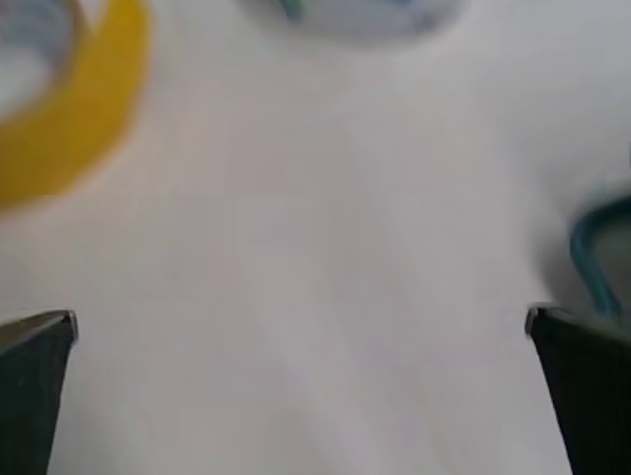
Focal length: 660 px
Query: How much distance separates the camera from the spot at 628,469?
Result: 75 millimeters
Query: Checking: how far is the spot at 626,365 from my camera right now?
Result: 76 millimeters
Query: Between the spot at 25,47 and the spot at 150,120, what's the distance?
Result: 54 millimeters
Query: distance camera the spot at 293,310
Result: 206 millimeters
Query: Tell me the distance between the spot at 628,469 and the spot at 293,310.
Result: 138 millimeters
Query: From the camera's point of view, is the spot at 382,62 more than 600 millimeters away? True or false?
Result: False
